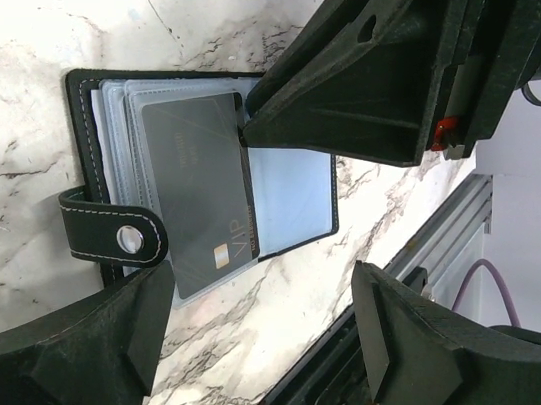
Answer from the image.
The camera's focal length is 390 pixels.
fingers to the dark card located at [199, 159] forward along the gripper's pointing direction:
4.9 centimeters
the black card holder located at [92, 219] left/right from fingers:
5.7 centimeters to the left
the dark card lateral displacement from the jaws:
2.8 centimeters to the left
